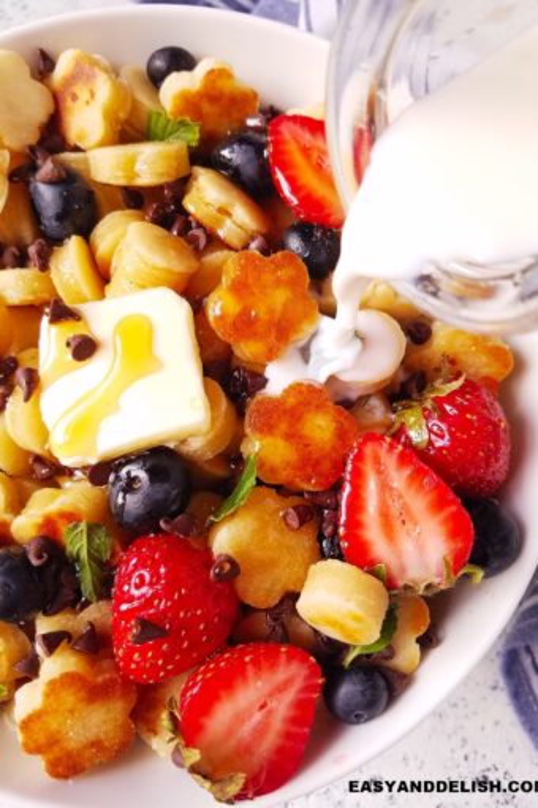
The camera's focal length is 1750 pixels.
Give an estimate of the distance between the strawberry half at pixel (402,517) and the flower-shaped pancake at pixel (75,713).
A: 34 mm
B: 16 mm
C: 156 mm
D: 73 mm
D
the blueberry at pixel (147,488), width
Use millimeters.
15 mm
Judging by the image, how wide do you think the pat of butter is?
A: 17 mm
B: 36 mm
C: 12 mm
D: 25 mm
B
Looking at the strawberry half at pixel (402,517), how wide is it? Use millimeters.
24 mm
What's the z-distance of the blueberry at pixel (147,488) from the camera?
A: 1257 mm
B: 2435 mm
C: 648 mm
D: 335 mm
D
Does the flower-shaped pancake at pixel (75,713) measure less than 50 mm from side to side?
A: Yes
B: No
A
